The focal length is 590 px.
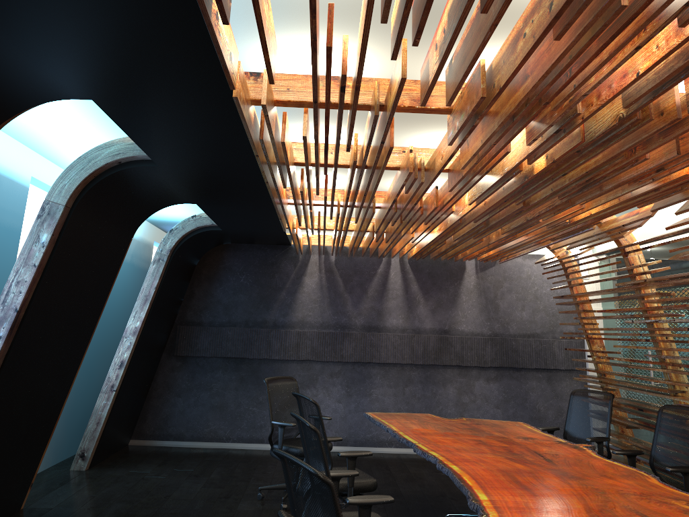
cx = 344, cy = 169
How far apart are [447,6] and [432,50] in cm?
36

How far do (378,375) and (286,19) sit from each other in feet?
23.0

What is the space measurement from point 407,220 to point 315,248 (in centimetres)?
356

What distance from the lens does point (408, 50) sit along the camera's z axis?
12.7 feet

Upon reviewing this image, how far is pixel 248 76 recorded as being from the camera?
11.8 ft

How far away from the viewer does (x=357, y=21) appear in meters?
3.54

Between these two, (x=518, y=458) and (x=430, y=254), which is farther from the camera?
(x=430, y=254)

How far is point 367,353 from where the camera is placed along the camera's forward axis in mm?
9231

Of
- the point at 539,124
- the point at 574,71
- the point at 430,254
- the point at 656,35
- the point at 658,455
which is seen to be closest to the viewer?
the point at 656,35

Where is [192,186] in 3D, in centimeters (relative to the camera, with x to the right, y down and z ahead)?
(-145, 16, 562)

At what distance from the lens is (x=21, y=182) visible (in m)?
6.32

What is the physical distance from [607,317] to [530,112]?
15.1 feet

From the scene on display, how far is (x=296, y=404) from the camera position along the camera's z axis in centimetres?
678

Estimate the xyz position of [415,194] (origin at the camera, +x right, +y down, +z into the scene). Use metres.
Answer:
(0.62, 0.22, 5.11)

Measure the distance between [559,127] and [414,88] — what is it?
0.87 m

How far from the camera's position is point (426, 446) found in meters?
5.12

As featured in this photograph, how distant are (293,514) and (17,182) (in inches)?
195

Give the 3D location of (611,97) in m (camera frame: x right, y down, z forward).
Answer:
(1.30, -0.35, 2.88)

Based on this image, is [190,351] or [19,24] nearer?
[19,24]

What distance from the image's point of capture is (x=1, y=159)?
5907mm

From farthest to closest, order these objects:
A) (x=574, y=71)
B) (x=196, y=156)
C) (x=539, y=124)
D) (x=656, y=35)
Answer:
(x=196, y=156) > (x=539, y=124) > (x=574, y=71) > (x=656, y=35)

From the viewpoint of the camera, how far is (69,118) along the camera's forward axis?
17.8 feet

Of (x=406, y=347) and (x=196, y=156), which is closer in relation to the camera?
(x=196, y=156)
